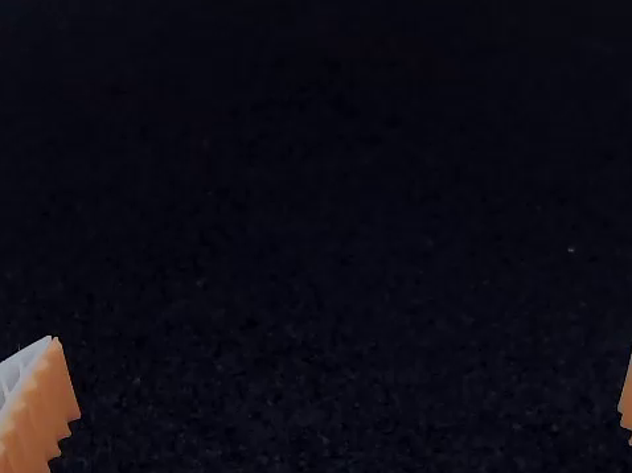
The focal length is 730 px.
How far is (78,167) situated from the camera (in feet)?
1.060

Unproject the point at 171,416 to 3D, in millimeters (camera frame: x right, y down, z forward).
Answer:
(-49, 60, 234)

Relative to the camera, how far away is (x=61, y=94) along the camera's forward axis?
0.366m

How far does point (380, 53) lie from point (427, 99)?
0.047m

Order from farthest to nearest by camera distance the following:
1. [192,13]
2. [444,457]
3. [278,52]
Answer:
[192,13] > [278,52] > [444,457]

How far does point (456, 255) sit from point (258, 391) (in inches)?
3.72

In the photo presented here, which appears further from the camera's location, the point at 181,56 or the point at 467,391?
the point at 181,56

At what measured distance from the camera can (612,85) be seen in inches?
14.12

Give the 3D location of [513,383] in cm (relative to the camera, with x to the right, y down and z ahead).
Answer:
(6.7, 5.1, 23.8)

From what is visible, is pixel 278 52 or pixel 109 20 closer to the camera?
pixel 278 52

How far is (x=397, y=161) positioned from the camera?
0.317 m

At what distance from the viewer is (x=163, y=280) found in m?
0.275

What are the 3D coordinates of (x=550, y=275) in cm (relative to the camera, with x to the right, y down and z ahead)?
(9.0, 1.5, 27.0)

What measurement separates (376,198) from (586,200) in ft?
0.301

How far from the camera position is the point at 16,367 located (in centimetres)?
10.7

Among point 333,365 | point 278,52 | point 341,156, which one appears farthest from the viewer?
point 278,52

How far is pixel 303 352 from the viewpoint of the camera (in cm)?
25.1

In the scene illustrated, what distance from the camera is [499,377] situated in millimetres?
240

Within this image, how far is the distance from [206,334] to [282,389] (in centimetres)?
3.6

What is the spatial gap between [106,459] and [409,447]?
100 mm

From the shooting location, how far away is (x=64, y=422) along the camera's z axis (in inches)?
4.49

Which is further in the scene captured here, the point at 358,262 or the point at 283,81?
the point at 283,81

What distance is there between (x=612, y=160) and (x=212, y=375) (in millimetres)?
206
